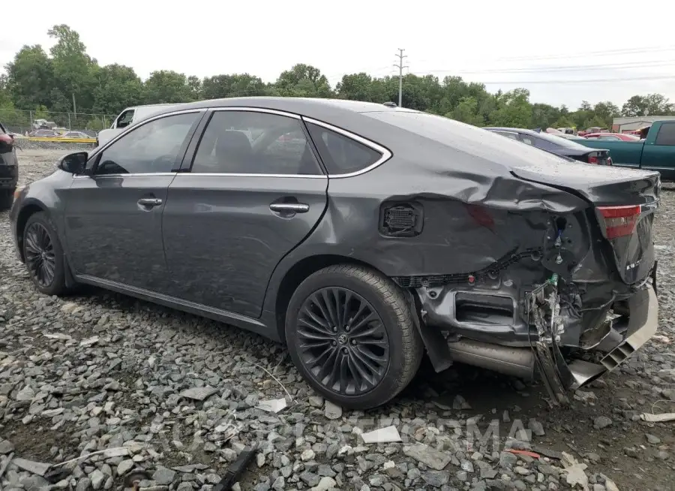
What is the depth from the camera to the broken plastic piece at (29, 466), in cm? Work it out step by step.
Edges: (12, 463), (48, 469)
Real size parallel to the image plane ~ 15.9 cm
Apparent size = sqrt((48 - 12)**2 + (469 - 463)**2) = 36 px
Focal length ~ 550 px
Depth = focal length * real size / apparent size = 550 * 15.9 / 36 = 242.9 cm
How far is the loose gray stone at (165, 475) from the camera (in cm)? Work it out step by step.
Edges: (152, 475), (175, 475)
Real size parallel to the image plane ~ 9.6 cm
Apparent size = 175 - 152 = 23 px
Depth = focal length * real size / apparent size = 550 * 9.6 / 23 = 229.6 cm
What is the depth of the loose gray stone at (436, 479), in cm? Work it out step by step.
Edges: (421, 477), (448, 478)
Real size parallel to the image plane ~ 11.8 cm
Apparent size = sqrt((448 - 421)**2 + (478 - 477)**2) = 27 px
Depth = focal length * real size / apparent size = 550 * 11.8 / 27 = 240.4 cm
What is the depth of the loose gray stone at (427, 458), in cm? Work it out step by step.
Edges: (403, 447), (448, 463)
Real size parallel to the image plane ~ 22.0 cm
Apparent size = sqrt((448 - 403)**2 + (463 - 447)**2) = 48 px
Depth = focal length * real size / apparent size = 550 * 22.0 / 48 = 252.1 cm
